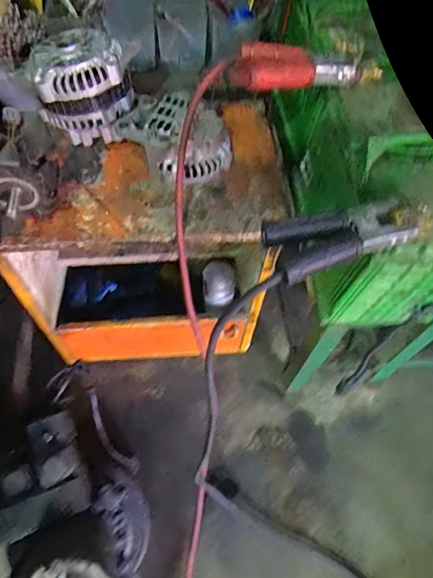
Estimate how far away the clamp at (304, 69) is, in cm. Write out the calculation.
Opposite edges: (231, 64), (379, 79)
Actual size: about 19.5 cm
Size in pixels = sqrt((379 - 231)^2 + (79 - 64)^2) = 149 px
Focal length: about 430 px
Depth = focal length * actual size / size in pixels = 430 * 19.5 / 149 = 56.3 cm
